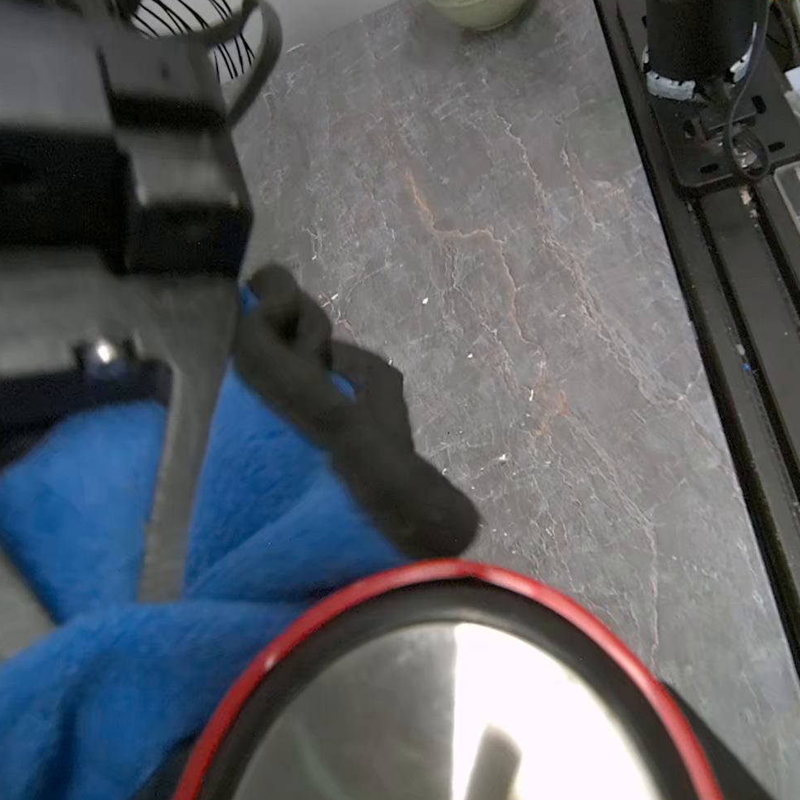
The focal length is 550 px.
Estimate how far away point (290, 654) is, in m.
0.071
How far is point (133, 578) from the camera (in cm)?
9.7
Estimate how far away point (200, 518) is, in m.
0.098
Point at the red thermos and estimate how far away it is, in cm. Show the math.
Position in the image: (453, 751)
Opposite edges: (209, 722), (689, 722)
Span in pixels = 689 − 209 = 480 px
Physical span ≈ 5.9 cm
Distance from the camera = focal length × physical span / span in pixels = 550 × 5.9 / 480 = 6.8 cm
